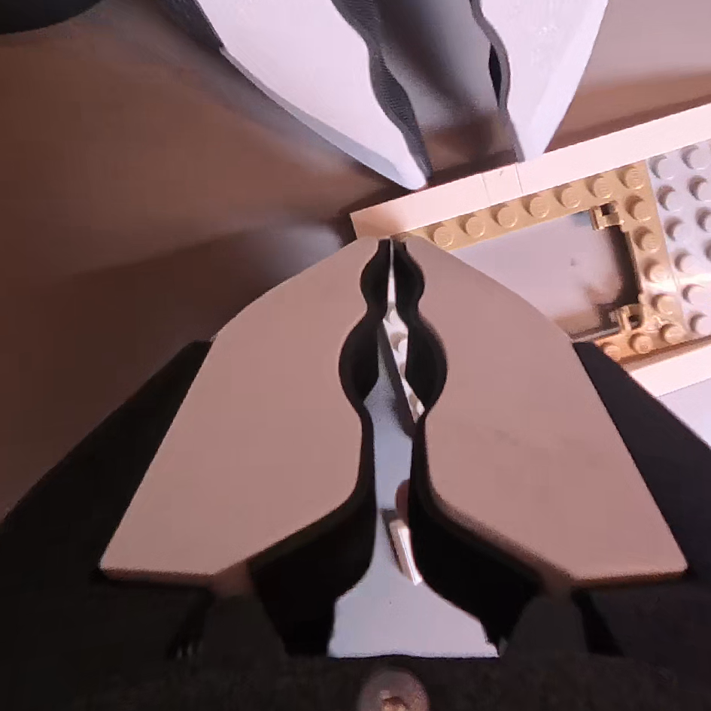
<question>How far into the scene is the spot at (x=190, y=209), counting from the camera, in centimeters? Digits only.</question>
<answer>15.0</answer>
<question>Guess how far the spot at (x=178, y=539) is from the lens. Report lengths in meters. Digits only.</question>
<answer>0.071</answer>
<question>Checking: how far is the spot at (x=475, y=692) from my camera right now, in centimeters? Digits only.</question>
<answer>5.4</answer>
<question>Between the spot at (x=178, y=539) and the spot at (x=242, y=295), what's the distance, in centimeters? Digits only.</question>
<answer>9.2</answer>
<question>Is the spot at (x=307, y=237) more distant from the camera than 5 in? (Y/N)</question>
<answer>Y.</answer>
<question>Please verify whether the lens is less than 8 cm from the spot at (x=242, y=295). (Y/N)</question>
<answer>N.</answer>
